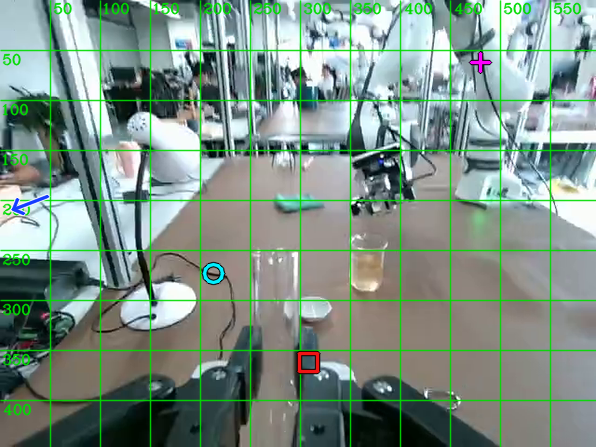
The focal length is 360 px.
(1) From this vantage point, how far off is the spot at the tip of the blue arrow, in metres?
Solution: Estimated at 1.169 meters.
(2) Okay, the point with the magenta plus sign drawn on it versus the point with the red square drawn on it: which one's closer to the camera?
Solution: Pretty sure it's the point with the red square drawn on it.
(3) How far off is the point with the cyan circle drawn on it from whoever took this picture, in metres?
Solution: That's 0.816 meters.
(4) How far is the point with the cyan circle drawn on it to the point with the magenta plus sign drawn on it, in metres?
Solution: Just about 0.925 meters.
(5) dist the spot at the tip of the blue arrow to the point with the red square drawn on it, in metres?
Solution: Around 1.411 meters, point to point.
